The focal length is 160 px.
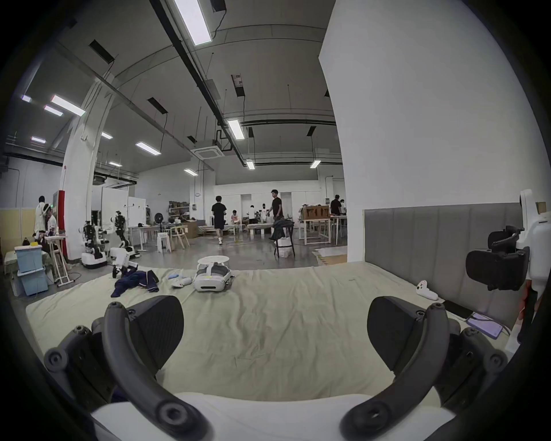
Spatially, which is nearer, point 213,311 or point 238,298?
point 213,311

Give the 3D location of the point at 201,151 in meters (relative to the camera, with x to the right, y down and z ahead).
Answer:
(-2.674, -2.514, 5.196)

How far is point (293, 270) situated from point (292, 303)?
42.5cm

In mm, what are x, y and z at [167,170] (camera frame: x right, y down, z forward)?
(-5947, -2763, 7409)

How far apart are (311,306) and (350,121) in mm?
1528

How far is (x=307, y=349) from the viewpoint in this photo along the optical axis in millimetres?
345

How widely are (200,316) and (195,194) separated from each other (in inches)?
312.07

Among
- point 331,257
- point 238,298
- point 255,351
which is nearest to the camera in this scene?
point 255,351

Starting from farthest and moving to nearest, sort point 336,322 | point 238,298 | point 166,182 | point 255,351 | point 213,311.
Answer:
point 166,182
point 238,298
point 213,311
point 336,322
point 255,351

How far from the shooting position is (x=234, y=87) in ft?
14.122

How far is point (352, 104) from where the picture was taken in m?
1.121

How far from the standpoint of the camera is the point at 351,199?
1448mm

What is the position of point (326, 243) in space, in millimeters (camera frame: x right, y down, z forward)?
(1399, 618, 4369)

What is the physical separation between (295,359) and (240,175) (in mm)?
7973

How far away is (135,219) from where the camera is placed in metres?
3.966

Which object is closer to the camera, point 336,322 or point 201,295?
point 336,322

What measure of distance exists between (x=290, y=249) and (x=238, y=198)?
489.6 centimetres

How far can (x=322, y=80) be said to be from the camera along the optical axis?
404.9 centimetres

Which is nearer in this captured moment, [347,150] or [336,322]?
[336,322]

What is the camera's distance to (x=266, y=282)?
0.862 m

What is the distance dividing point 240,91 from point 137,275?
246.02 inches

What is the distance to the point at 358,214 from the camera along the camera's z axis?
1315 millimetres

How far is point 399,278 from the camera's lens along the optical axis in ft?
2.216
